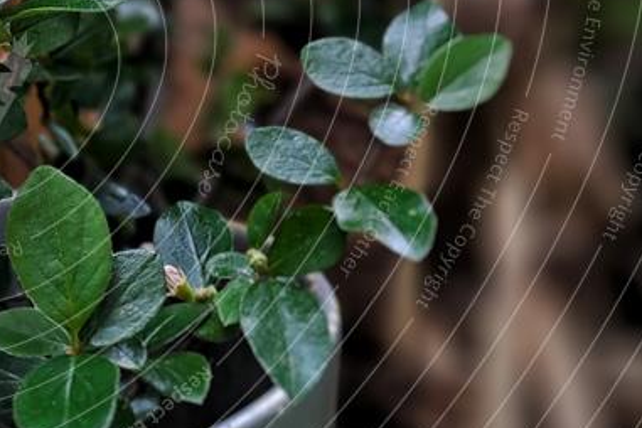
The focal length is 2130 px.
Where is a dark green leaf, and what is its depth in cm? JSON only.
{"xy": [59, 246], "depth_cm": 34.6}
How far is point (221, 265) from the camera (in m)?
0.362
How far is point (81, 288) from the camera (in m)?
0.348
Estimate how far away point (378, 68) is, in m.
0.378
